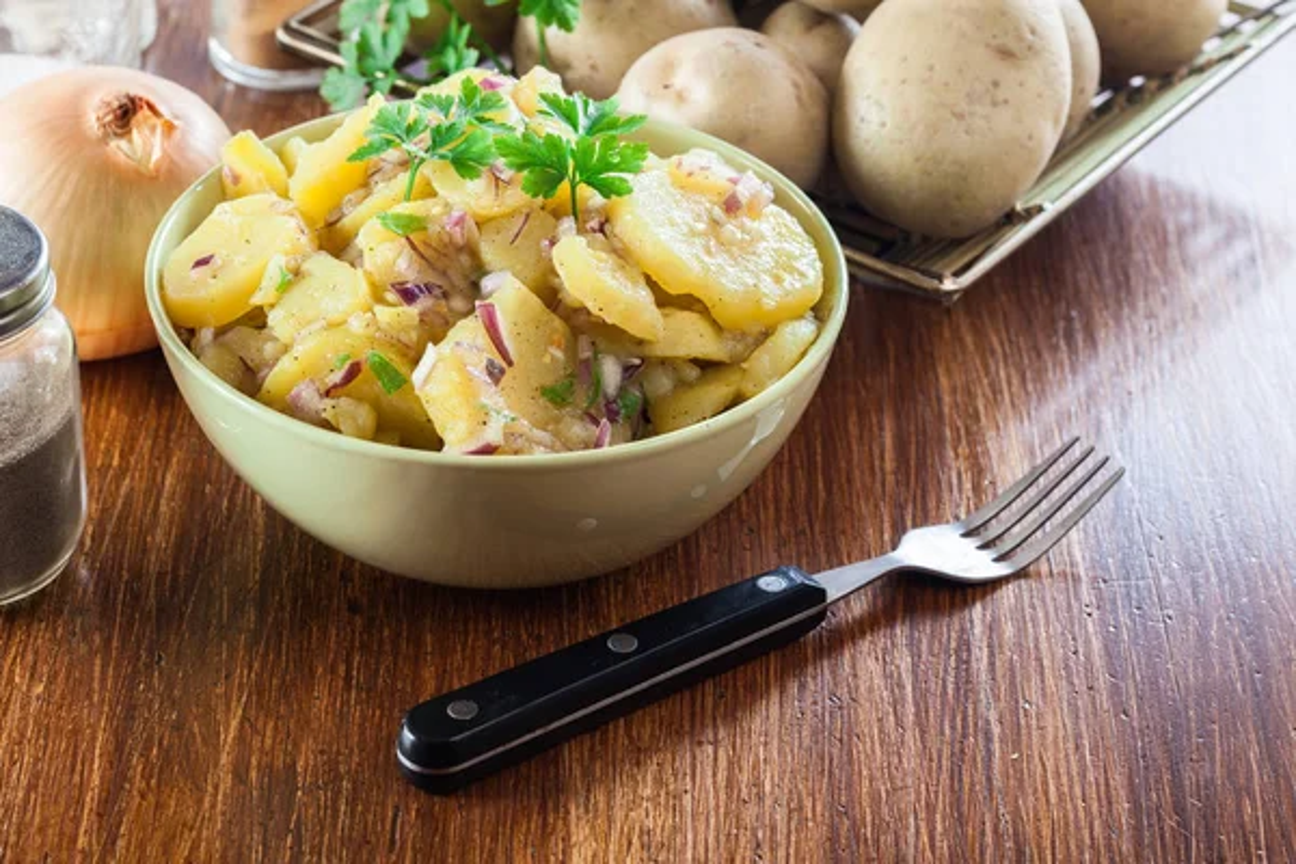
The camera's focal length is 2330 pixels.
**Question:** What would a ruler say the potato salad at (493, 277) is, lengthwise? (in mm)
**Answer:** Roughly 150 millimetres.

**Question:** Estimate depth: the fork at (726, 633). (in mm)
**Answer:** Roughly 530 millimetres from the viewpoint.

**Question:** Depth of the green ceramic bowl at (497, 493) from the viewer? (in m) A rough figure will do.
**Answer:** Close to 0.50 metres.

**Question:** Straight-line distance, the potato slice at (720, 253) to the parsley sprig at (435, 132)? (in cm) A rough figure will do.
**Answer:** Best guess: 7 centimetres.

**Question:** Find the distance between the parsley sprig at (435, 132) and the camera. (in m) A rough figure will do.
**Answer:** Roughly 0.54 metres from the viewpoint.

